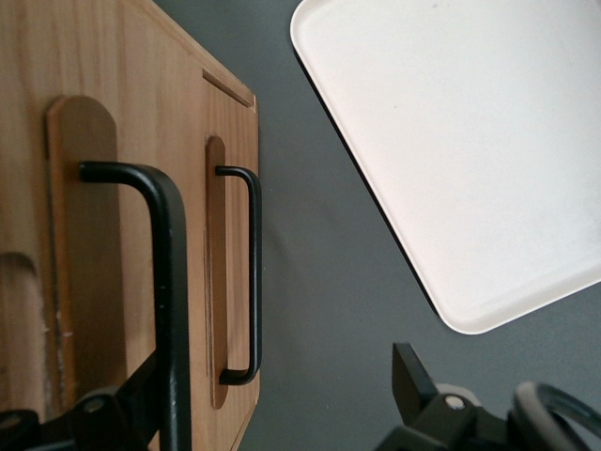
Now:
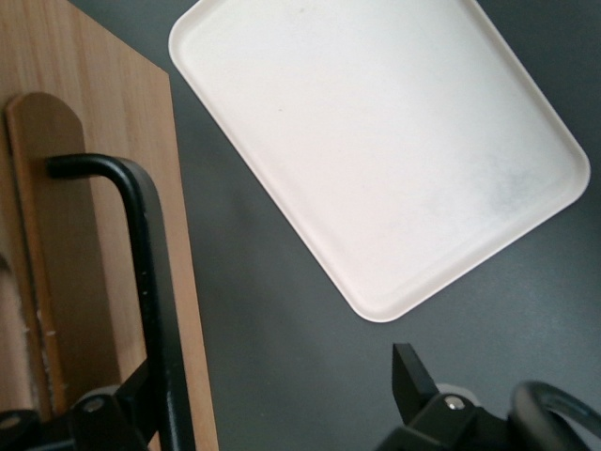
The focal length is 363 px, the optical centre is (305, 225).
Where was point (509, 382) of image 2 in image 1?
hidden
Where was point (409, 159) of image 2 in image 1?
[523, 174]
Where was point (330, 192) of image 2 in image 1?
[434, 197]
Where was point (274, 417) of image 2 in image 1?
[339, 413]
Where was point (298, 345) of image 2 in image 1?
[375, 346]
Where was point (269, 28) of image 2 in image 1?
[398, 20]
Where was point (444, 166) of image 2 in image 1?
[557, 187]
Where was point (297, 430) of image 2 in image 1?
[360, 429]
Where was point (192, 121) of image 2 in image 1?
[302, 106]
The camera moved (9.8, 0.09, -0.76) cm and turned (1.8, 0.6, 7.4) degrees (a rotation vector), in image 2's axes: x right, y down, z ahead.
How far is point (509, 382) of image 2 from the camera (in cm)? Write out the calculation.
Same point in image 1: hidden, so can't triangulate
Estimated depth ≈ 37.9 cm
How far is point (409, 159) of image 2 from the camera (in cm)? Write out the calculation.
Same point in image 1: (523, 174)
Lens distortion: small
With the camera's turn undone = (523, 174) rotated by (-1.8, -0.6, -7.4) degrees = (509, 159)
Shift in x = 509 - 409 = 100 px
Pixels from centre = 509 - 305 = 204 px
Depth = (focal length * move right - pixels from centre * move ahead) / shift = (363 * 9.8 - 204 * (-0.76)) / 100 = (3557.4 - (-155.04)) / 100 = 3712.44 / 100 = 37.1 cm
